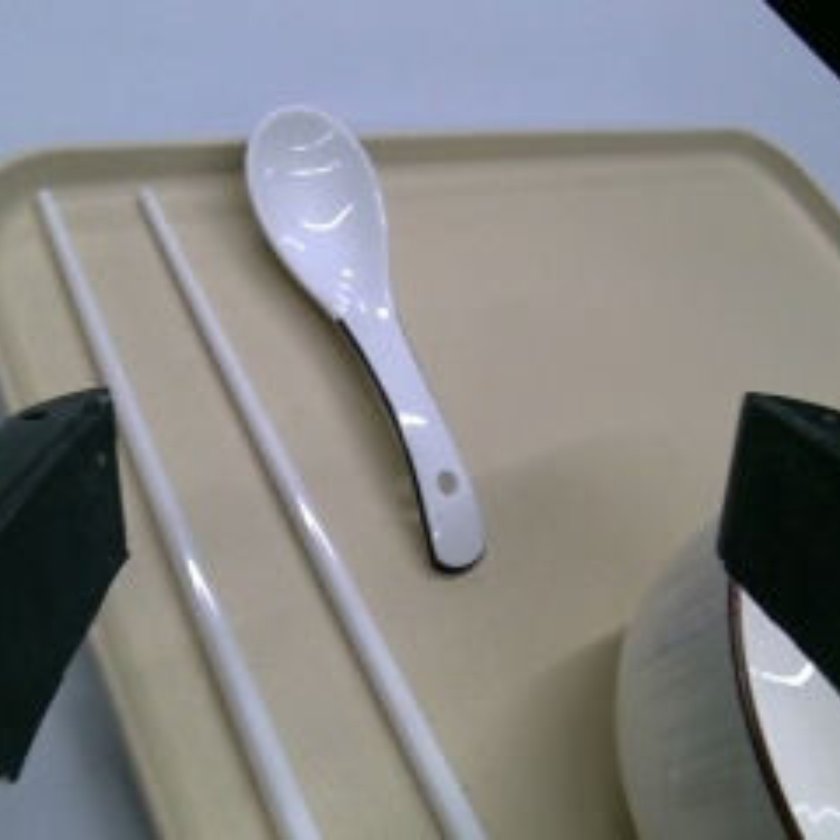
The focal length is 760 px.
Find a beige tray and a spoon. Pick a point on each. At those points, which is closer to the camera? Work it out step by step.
Beige tray: pixel (638, 278), depth ≈ 28.6 cm
Spoon: pixel (313, 180), depth ≈ 21.7 cm
Comparison: 21.7 < 28.6
Answer: spoon
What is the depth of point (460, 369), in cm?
22.5
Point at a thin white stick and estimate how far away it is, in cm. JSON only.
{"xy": [225, 656], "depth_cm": 15.1}
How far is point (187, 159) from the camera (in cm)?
21.2
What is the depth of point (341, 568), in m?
0.17
